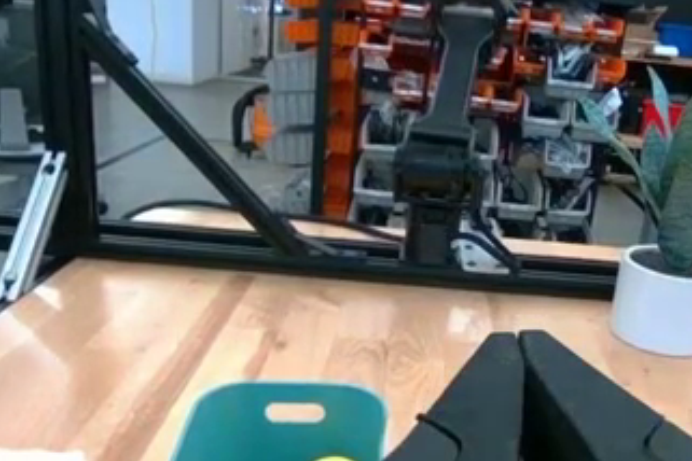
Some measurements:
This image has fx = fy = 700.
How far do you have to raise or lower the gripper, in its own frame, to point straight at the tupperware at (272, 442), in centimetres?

It's 19.5 centimetres down in the gripper's frame.

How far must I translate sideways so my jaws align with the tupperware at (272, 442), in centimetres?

It comes to 11.2 centimetres left.

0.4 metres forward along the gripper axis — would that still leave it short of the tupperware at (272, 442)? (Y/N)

N

